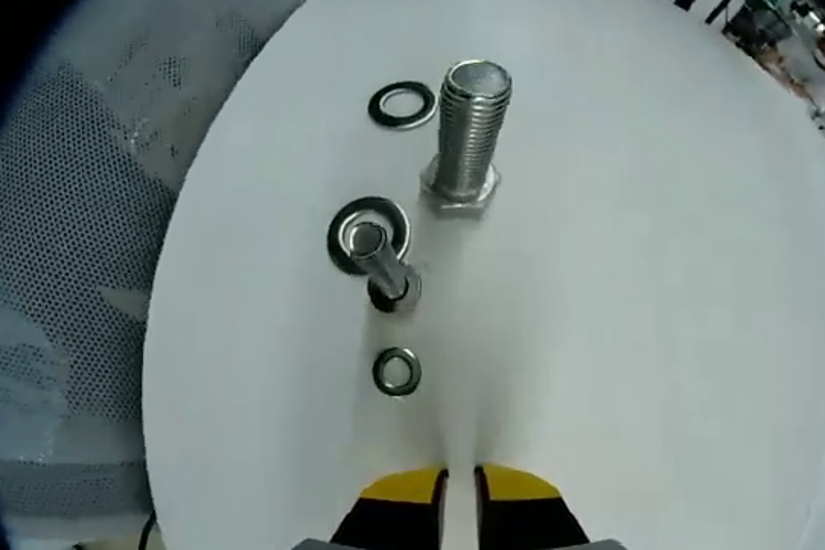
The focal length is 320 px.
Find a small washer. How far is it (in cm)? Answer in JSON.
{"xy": [398, 372], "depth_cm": 12.4}
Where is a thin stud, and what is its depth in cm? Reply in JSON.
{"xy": [381, 264], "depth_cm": 7.5}
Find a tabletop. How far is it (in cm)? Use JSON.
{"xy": [653, 296], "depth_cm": 13.2}
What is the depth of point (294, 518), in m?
0.116
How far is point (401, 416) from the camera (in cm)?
12.2
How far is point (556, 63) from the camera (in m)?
0.146
